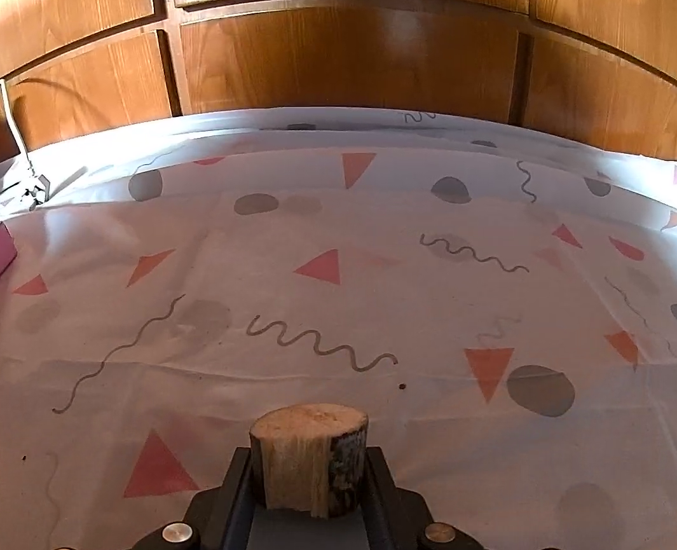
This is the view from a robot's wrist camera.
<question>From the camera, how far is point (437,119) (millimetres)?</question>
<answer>386 mm</answer>
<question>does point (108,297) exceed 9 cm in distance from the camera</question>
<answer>Yes</answer>
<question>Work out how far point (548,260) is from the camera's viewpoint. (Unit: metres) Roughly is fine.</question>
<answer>0.22 m</answer>
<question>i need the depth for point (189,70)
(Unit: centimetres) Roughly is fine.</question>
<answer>38 cm</answer>
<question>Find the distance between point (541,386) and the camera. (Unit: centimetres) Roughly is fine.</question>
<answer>14 cm</answer>
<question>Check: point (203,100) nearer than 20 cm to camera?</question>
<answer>No</answer>
